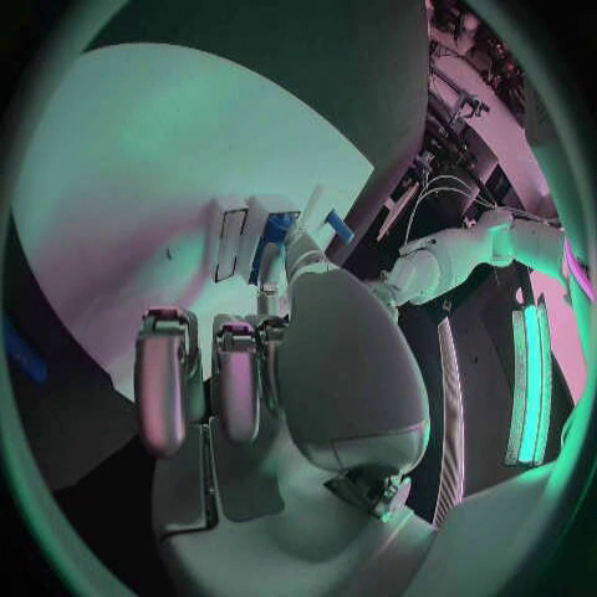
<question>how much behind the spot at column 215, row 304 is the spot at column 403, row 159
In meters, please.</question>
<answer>0.188</answer>
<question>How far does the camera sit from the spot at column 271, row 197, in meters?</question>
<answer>0.131</answer>
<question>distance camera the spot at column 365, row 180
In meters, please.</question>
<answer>0.262</answer>
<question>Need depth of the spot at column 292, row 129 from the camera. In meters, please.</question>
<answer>0.097</answer>
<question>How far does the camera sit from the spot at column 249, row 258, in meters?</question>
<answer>0.141</answer>
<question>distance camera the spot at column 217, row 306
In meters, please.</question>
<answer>0.176</answer>
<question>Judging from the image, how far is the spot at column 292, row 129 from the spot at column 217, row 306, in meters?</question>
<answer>0.157</answer>
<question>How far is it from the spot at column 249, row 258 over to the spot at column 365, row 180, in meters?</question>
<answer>0.251</answer>
